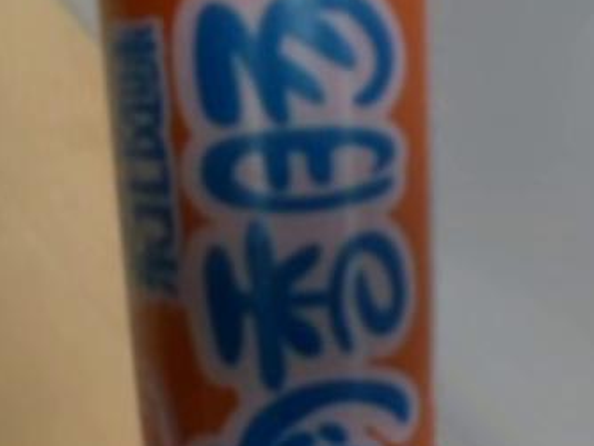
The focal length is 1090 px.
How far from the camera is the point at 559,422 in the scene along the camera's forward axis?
0.406 m

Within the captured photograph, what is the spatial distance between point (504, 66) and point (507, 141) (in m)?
0.025

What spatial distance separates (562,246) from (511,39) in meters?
0.073

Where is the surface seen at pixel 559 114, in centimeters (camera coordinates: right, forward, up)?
(8.8, 36.6, 3.6)

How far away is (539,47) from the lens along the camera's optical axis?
0.361m

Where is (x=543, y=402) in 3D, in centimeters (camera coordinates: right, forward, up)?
(9.3, 40.7, -6.8)

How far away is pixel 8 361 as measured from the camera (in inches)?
15.76

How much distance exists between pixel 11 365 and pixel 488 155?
18.7 cm

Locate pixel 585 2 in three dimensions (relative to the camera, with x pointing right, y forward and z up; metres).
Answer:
(0.091, 0.349, 0.069)

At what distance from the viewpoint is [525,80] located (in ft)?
1.206

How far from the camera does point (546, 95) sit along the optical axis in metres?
0.366

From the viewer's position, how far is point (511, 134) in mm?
376

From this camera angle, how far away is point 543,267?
38.6 centimetres

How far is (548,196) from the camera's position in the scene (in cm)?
37.6

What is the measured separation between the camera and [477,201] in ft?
1.276
